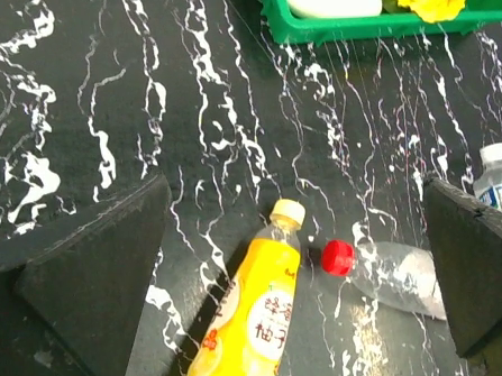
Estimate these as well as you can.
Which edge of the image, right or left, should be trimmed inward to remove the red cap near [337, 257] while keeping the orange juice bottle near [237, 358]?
Right
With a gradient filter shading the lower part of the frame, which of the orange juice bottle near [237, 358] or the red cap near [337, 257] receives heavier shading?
The orange juice bottle
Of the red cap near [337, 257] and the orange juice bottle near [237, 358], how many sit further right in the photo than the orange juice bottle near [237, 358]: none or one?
One
